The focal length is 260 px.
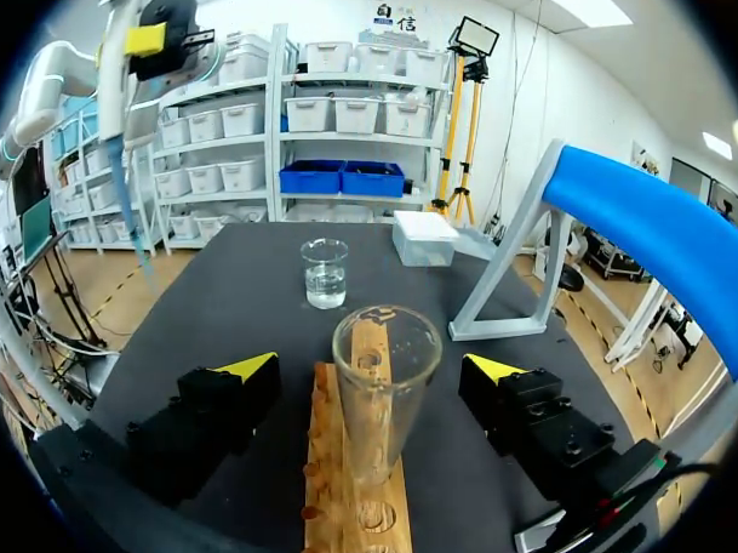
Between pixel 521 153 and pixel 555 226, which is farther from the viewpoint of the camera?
pixel 521 153

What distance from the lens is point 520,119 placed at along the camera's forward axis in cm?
182.0

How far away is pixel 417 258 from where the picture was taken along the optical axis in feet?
1.547

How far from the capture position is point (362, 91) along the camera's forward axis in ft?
5.408

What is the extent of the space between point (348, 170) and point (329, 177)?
1.327ft

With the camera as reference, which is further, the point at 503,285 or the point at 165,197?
the point at 165,197

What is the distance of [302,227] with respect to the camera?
1.986ft

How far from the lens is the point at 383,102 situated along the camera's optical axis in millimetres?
1309

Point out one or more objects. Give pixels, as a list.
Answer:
- racked upright test tube [387,372]
- white wall [305,9]

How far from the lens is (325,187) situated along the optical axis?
5.265ft

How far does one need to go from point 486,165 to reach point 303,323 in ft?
7.885

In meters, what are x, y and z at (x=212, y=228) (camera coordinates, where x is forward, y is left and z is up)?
(1.752, 1.255, 0.372)

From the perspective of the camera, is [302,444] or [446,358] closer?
[302,444]

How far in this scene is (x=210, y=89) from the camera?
116.9 centimetres

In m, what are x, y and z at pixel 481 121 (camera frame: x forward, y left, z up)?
(1.857, -1.027, 1.400)

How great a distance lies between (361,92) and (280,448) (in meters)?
2.181

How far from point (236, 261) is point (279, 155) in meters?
1.369

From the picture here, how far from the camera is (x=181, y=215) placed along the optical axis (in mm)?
1907
